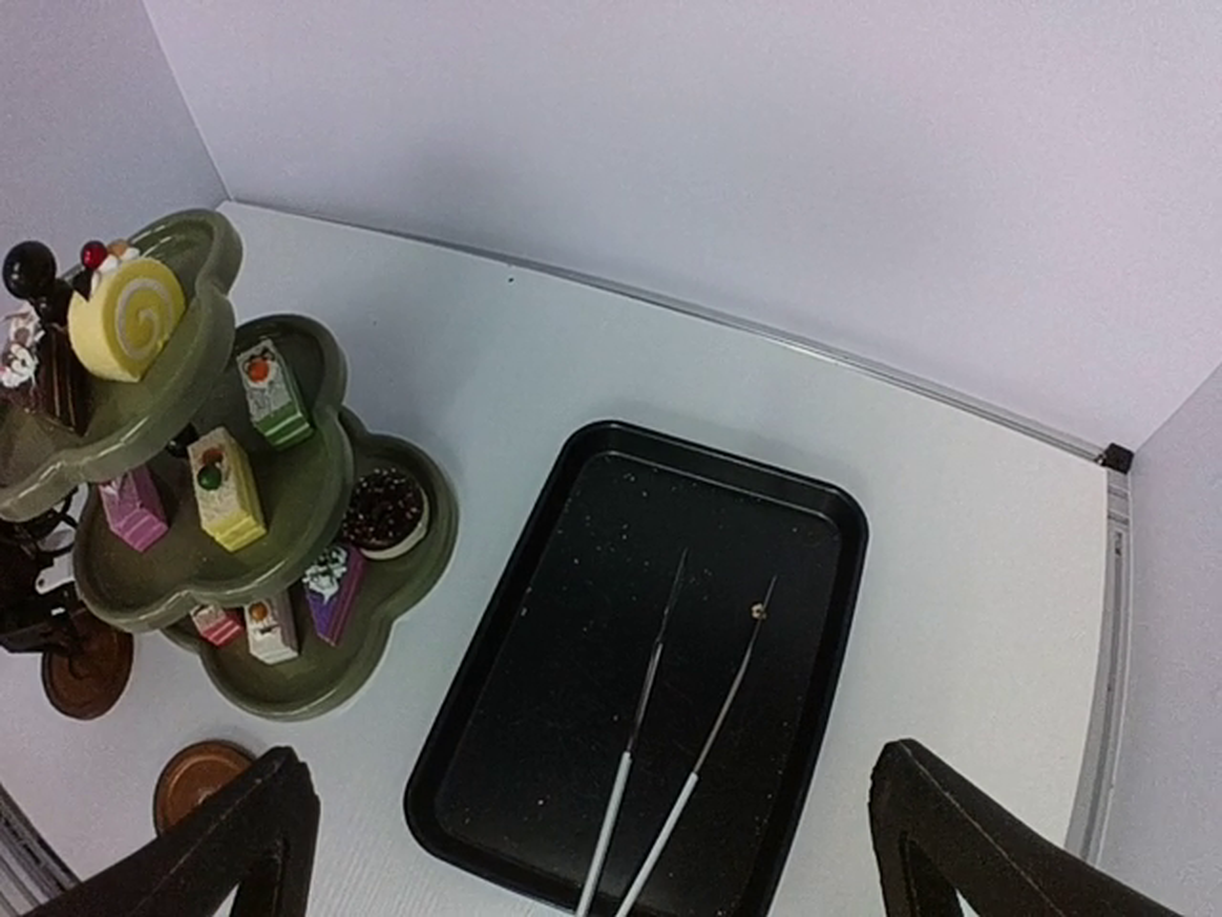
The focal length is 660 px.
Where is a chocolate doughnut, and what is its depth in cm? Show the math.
Pixel: (388, 507)
Endpoints: (376, 558), (401, 472)
Span in the image = √((401 - 376)² + (558 - 472)²) = 90 px
Actual span ≈ 6.8 cm
Depth = focal length · actual span / span in the image = 660 · 6.8 / 90 = 49.9 cm
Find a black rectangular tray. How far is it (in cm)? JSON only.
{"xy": [510, 782], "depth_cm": 39.6}
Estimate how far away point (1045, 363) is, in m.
0.492
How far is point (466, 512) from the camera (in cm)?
50.3
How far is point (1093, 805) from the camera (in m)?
0.357
